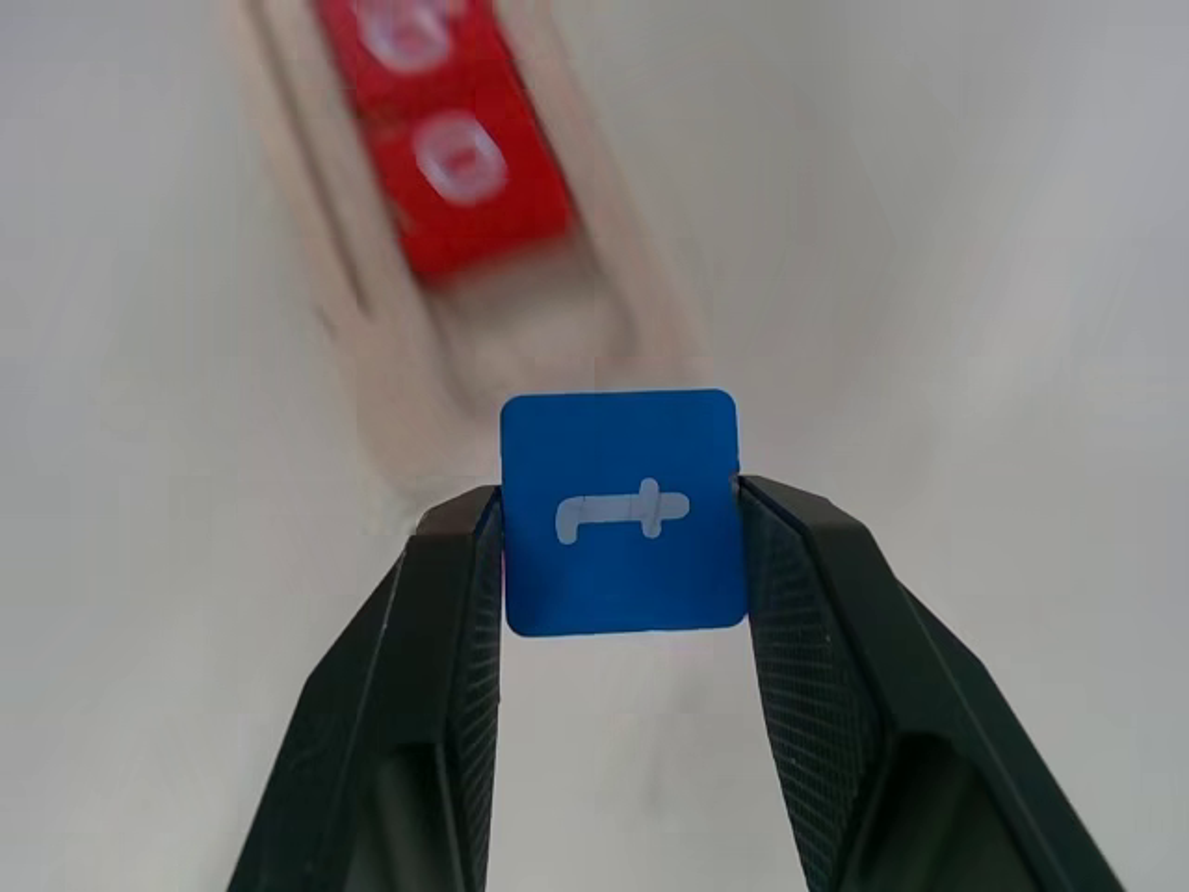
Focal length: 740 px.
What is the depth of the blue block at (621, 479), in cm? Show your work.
True size ≈ 3.1 cm
Edges: (618, 395), (627, 631)
Size in the image = √((627 - 618)² + (631 - 395)²) = 236 px
Distance from the camera = focal length · true size / size in the image = 740 · 3.1 / 236 = 9.7 cm
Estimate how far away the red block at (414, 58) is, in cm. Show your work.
True size ≈ 3.1 cm
Edges: (337, 58), (509, 58)
Size in the image = 509 - 337 = 172 px
Distance from the camera = focal length · true size / size in the image = 740 · 3.1 / 172 = 13.3 cm
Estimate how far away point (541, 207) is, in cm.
13.1
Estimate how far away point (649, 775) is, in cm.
11.9
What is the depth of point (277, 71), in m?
0.133
